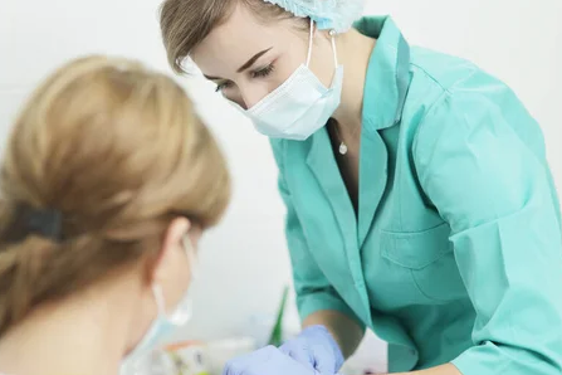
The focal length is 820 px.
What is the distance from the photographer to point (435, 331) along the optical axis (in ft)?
4.97

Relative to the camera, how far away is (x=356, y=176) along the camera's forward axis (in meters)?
1.52

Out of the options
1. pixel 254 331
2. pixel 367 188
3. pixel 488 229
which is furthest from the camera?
pixel 254 331

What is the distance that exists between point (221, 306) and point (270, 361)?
2.89 feet

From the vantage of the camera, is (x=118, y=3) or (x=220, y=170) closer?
(x=220, y=170)

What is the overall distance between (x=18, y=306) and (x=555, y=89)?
1.71 meters

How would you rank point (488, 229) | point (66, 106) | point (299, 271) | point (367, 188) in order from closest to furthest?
point (66, 106)
point (488, 229)
point (367, 188)
point (299, 271)

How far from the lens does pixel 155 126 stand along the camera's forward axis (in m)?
0.87

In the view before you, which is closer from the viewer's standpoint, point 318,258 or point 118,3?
point 318,258

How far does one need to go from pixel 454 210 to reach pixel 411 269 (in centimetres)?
20

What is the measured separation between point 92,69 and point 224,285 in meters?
1.25

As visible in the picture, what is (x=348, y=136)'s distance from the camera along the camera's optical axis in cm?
150

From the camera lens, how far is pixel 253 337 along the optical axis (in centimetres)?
209

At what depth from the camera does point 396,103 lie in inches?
53.3

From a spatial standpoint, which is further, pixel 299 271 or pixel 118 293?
pixel 299 271

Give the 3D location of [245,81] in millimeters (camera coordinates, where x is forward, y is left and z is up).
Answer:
(1320, 56, 170)

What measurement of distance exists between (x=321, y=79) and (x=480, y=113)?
0.87ft

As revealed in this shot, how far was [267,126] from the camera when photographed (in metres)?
1.38

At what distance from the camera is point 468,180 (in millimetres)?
1203

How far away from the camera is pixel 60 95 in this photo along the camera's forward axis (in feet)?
2.82

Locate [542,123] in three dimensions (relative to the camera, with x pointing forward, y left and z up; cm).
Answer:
(220, -70, 17)

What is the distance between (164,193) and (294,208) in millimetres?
794

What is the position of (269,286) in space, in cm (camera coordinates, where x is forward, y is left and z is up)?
(212, 3, -25)
